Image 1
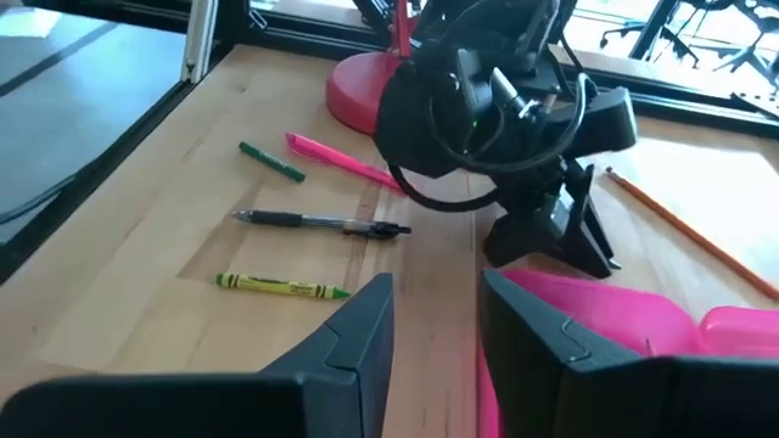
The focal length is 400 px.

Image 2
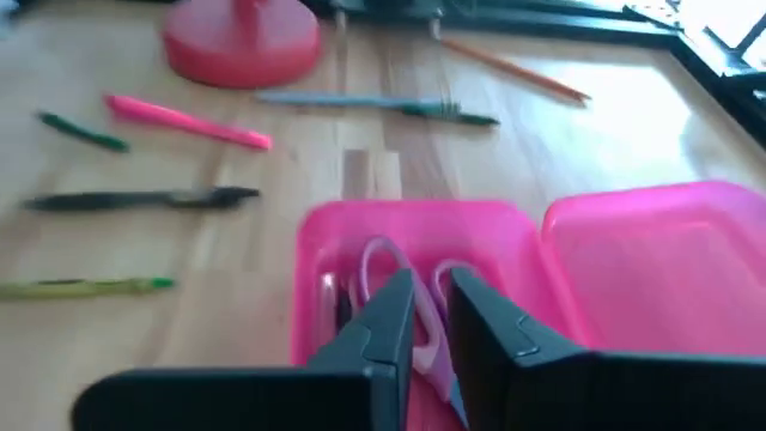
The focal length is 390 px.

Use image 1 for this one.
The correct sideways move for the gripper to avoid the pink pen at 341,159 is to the right.
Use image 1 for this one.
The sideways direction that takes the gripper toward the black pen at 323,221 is left.
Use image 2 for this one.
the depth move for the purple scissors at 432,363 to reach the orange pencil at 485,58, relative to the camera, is farther
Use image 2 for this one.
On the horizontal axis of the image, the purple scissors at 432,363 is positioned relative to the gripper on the right.
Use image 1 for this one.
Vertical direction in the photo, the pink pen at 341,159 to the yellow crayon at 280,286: down.
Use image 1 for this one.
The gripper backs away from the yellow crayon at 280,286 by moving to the right.
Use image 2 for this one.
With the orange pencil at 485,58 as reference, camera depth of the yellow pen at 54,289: closer.
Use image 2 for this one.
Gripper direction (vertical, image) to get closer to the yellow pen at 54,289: down.
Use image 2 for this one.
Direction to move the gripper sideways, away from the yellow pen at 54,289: right.
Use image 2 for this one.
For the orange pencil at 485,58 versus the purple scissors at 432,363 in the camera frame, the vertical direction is up.
